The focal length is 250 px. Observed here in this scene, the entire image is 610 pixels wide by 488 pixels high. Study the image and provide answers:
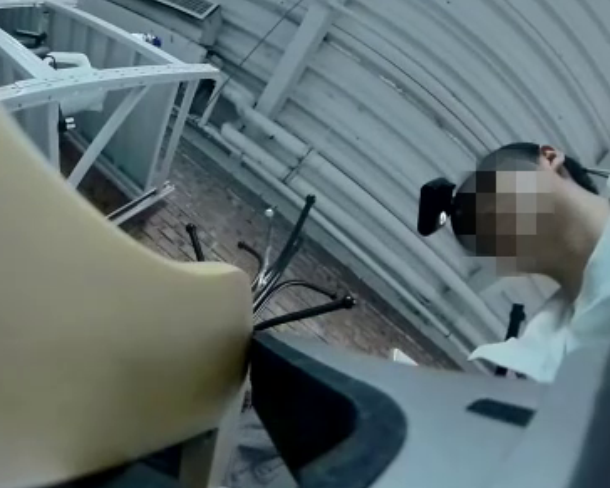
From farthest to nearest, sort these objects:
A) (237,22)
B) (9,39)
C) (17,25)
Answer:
(237,22) > (17,25) > (9,39)

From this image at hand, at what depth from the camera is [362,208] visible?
5.180 ft

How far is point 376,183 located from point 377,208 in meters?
0.392

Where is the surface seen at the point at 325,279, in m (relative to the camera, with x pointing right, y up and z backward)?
(0.123, -0.203, -1.519)

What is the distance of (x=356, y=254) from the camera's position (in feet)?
5.139

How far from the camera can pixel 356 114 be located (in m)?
1.527

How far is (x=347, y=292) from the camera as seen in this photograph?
1572mm

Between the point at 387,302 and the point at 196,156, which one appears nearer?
the point at 196,156

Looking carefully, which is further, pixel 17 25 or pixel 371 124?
pixel 371 124

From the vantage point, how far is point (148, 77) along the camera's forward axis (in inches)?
17.83

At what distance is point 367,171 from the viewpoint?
1710 mm

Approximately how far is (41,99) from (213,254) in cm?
93.7

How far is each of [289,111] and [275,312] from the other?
4.200 feet

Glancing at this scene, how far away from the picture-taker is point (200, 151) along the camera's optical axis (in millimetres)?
1486

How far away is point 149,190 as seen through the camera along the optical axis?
948mm

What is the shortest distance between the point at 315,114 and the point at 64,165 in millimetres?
1516

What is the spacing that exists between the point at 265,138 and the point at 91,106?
1.099 metres

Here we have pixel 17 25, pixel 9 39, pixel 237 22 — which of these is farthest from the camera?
pixel 237 22

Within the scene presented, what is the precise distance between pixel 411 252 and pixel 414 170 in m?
0.517

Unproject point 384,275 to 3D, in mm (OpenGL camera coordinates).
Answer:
(484, -194, -1608)

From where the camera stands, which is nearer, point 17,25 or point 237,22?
point 17,25

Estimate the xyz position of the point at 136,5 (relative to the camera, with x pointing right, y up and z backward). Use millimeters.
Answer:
(-1039, 1668, -1026)

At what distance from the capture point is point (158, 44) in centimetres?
74.1
